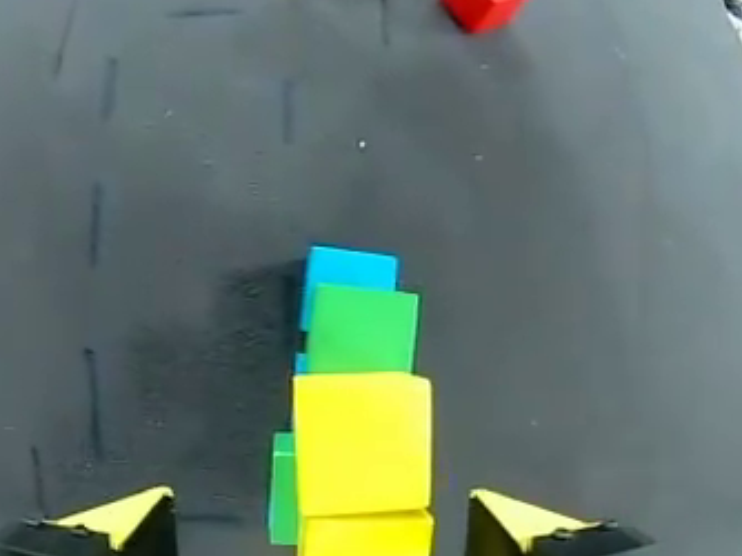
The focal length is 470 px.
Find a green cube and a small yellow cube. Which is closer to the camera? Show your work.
Green cube: pixel (365, 325), depth ≈ 13.1 cm
Small yellow cube: pixel (358, 423), depth ≈ 10.1 cm
Comparison: 10.1 < 13.1
Answer: small yellow cube
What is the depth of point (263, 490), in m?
0.186
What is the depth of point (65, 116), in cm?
18.1
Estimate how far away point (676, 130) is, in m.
0.210
